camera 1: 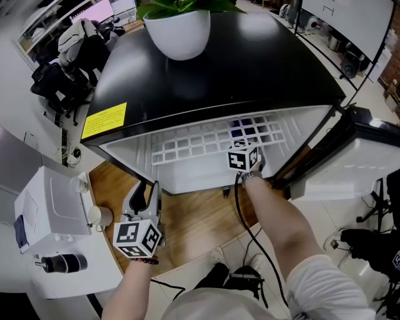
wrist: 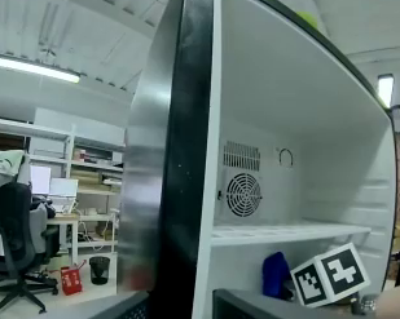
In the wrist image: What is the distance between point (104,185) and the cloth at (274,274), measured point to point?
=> ~313.4 cm
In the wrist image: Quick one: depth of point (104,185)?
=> ~295.6 cm
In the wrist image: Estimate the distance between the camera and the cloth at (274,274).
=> ~34.5 cm
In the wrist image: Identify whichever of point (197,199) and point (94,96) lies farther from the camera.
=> Point (94,96)
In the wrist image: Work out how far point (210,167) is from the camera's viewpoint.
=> ~10.9 cm
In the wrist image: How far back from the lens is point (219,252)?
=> ~32.9 cm
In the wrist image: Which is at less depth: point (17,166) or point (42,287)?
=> Point (17,166)
